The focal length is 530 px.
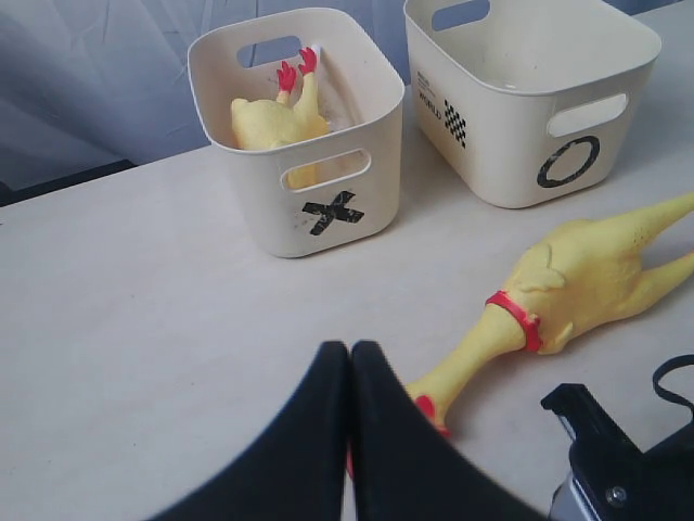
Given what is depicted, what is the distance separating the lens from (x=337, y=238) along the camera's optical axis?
52.1cm

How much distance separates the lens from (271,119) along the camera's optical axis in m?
0.503

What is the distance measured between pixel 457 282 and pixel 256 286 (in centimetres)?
19.0

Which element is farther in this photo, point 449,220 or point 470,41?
point 470,41

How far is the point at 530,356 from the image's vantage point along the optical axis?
43.0 cm

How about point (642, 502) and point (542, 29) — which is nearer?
point (642, 502)

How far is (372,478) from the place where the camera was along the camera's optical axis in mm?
69

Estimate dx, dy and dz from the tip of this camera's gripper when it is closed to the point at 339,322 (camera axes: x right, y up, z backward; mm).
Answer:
(-6, -45, -354)

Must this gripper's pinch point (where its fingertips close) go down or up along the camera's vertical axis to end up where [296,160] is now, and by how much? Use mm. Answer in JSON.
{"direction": "up", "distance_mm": 93}

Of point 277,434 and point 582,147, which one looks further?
point 582,147

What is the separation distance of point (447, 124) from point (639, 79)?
17.6cm

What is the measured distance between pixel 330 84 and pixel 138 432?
0.431 meters

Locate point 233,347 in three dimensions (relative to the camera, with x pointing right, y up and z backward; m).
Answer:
(-0.097, -0.098, -0.467)

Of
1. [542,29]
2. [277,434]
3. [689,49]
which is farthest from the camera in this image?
[689,49]

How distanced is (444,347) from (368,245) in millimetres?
136

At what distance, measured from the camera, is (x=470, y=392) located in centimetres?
41.5

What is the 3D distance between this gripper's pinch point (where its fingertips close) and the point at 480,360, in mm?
286

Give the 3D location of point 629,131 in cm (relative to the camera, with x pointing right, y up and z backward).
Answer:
(32.3, 11.8, -61.3)

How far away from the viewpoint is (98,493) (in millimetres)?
393

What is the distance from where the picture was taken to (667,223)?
0.402 meters

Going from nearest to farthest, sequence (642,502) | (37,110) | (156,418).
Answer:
(642,502)
(156,418)
(37,110)

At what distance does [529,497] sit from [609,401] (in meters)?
0.098

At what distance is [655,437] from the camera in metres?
0.377

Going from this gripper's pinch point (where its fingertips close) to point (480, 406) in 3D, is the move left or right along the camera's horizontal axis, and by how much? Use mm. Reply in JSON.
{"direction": "right", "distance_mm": 101}

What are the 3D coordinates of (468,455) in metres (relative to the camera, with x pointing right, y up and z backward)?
(0.088, -0.156, -0.383)

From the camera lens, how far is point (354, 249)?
533mm

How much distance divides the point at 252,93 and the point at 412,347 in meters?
0.362
